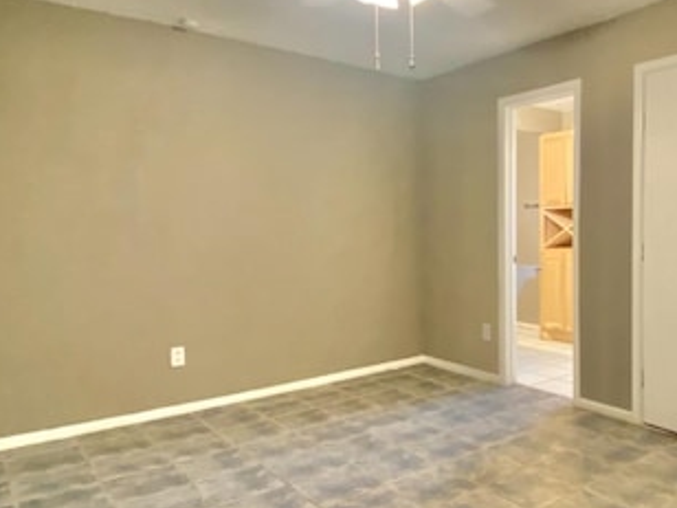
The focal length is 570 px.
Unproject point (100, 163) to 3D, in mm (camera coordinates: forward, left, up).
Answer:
(3775, 1324, 536)

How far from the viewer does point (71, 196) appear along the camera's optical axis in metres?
3.72

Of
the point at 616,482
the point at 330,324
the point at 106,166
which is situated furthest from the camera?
the point at 330,324

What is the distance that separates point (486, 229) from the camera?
4.22m

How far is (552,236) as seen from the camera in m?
5.83

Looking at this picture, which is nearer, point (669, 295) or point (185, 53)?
point (669, 295)

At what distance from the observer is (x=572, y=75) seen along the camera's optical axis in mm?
3425

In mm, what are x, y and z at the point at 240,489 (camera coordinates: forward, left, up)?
(2792, 402, -1077)

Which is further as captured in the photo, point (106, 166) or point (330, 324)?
point (330, 324)

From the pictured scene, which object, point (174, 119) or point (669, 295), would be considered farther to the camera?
point (174, 119)

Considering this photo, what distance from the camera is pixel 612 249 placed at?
3242 mm

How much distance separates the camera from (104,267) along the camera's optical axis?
3.81 meters

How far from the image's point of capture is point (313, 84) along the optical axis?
4.37 m

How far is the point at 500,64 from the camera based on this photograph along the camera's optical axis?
3.99 m

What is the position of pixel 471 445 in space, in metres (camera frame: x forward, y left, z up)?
(3.01, -0.74, -1.04)

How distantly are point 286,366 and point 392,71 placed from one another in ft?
7.95

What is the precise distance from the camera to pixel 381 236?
4708mm

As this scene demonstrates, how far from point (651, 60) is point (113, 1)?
9.96ft

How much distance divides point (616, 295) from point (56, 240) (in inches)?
130

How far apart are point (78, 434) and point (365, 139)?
272 centimetres

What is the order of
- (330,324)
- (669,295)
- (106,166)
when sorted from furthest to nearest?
(330,324) > (106,166) > (669,295)

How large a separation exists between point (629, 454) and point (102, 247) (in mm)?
3234

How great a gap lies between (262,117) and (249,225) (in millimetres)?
759
